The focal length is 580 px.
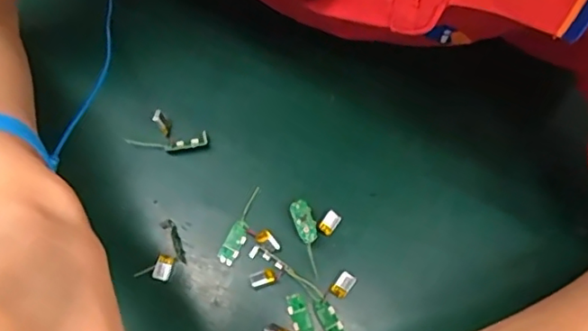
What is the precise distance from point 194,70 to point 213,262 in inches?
5.35

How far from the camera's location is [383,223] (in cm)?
37.9

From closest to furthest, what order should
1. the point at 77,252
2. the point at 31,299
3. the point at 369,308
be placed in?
1. the point at 31,299
2. the point at 77,252
3. the point at 369,308

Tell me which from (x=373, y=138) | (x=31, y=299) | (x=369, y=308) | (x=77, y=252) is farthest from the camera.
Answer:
(x=373, y=138)

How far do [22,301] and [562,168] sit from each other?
35.8cm

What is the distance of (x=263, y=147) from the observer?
39.0 cm

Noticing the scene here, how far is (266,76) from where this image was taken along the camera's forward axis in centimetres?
40.7

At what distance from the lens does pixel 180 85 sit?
405 millimetres

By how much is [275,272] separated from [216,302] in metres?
0.041

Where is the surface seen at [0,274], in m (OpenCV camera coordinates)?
(-0.087, 0.032, 0.171)

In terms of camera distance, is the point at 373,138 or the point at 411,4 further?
the point at 373,138

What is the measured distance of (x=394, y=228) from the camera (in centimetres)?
37.8

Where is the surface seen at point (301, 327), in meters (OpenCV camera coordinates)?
(0.004, 0.099, 0.357)

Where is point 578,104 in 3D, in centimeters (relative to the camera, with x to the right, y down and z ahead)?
(20.6, -4.4, 42.1)

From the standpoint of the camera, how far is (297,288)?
1.189 feet

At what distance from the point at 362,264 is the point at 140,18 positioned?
0.232m

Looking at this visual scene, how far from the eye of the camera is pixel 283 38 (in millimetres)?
415

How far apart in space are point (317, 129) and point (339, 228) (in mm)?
70

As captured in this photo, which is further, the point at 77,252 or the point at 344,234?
the point at 344,234

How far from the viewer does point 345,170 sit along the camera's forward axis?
38.8cm

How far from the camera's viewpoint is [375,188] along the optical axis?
386 mm

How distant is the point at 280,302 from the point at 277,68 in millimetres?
160

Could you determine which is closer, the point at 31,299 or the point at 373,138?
the point at 31,299
